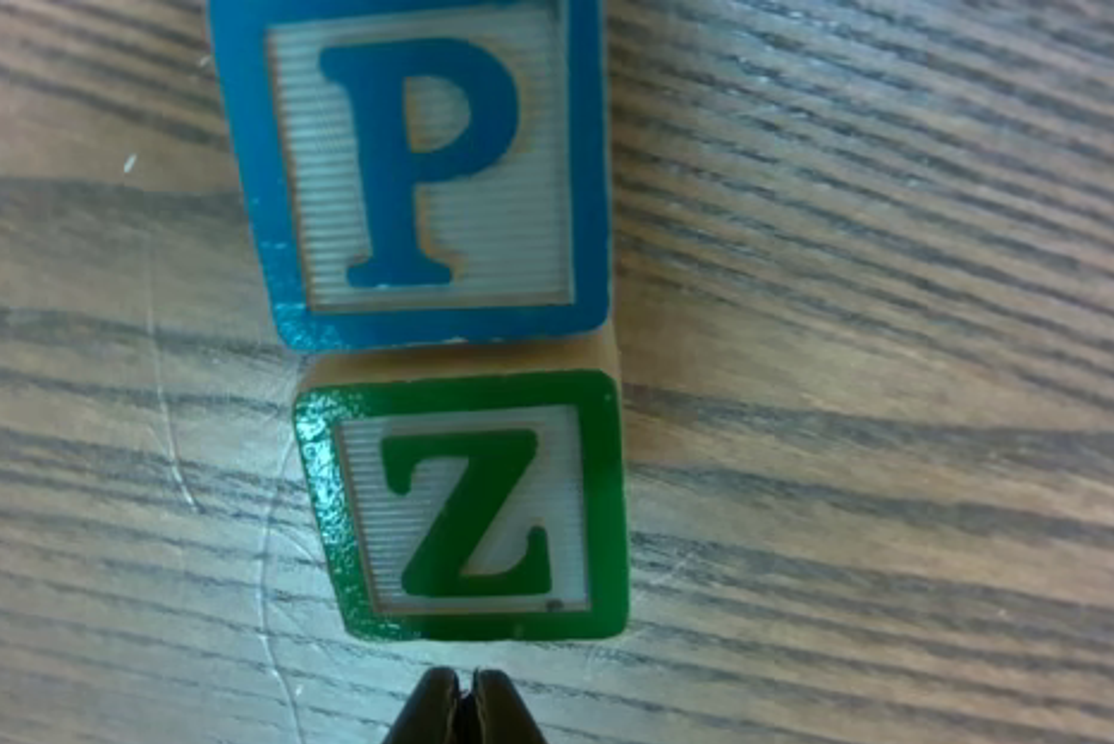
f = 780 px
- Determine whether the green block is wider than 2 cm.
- Yes.
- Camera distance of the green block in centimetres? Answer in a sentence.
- The camera is 7.9 cm from the green block.
